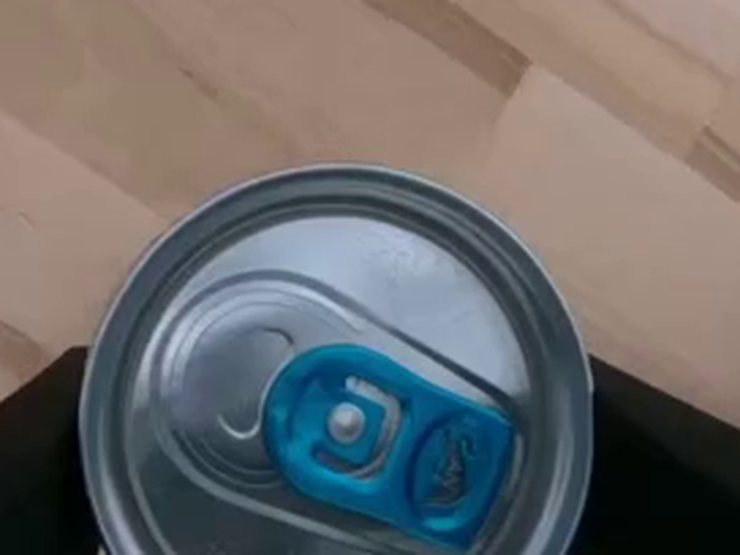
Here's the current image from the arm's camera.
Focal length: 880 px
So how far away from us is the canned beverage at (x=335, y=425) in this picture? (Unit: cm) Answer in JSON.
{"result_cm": 9.1}
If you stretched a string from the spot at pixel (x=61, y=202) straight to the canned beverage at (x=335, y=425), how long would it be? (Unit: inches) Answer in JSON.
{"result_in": 6.0}
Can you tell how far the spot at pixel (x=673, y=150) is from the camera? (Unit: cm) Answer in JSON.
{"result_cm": 25.3}
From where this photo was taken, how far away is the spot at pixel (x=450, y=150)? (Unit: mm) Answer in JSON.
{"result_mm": 241}
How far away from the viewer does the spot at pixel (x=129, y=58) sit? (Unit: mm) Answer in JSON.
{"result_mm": 224}
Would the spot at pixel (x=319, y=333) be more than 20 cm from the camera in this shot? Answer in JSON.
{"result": false}
